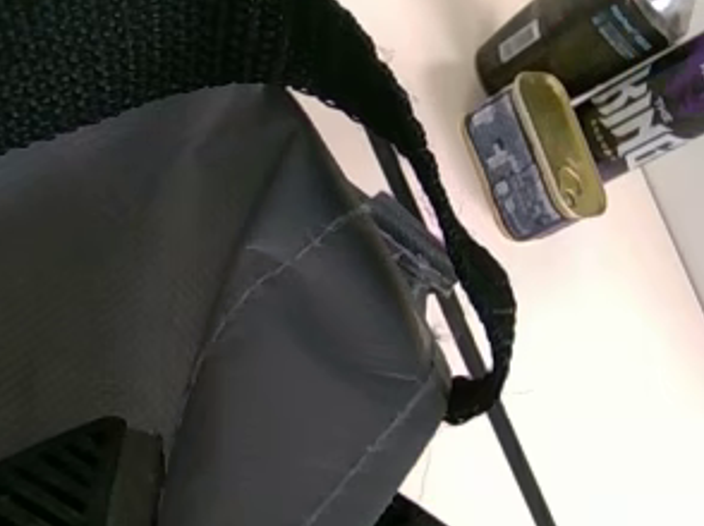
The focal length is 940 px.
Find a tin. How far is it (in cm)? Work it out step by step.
Position in the image: (528, 147)
Endpoints: (506, 87), (560, 228)
Apparent span = √((560 − 506)² + (228 − 87)²) = 151 px
Physical span ≈ 9.3 cm
Depth = focal length × physical span ÷ apparent span = 940 × 9.3 ÷ 151 = 57.9 cm
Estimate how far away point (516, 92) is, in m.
0.57
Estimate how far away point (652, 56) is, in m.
0.57
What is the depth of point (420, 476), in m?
0.49
